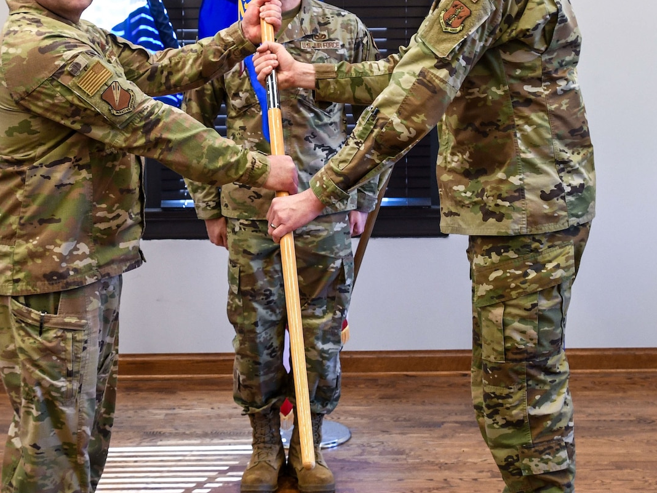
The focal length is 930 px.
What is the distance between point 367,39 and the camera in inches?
123

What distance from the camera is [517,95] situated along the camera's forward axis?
1982 millimetres

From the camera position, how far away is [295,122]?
2979mm

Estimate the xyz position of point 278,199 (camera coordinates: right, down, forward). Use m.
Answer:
(-0.11, -0.10, 2.09)

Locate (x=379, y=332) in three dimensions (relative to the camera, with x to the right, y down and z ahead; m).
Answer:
(0.22, 0.37, 4.03)

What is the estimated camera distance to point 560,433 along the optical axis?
204cm

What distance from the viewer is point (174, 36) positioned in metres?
3.66

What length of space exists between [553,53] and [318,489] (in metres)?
1.51

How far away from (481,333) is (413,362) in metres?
1.95

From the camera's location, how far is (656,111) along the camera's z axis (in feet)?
12.6

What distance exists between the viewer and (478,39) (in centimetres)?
187

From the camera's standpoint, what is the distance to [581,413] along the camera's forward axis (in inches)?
137

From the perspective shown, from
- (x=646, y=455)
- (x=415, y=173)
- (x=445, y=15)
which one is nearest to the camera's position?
(x=445, y=15)

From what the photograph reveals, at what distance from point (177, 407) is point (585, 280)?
1772mm

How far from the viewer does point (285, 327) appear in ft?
10.0

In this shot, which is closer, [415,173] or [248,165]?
[248,165]

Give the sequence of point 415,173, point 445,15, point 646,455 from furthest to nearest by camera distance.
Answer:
1. point 415,173
2. point 646,455
3. point 445,15

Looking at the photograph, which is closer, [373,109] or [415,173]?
[373,109]

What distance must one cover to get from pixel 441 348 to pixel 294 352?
1.97m

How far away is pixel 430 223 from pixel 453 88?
2.09 meters

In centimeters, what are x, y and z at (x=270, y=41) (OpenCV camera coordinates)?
(-15, -53, 242)

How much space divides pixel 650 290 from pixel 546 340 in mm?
2111
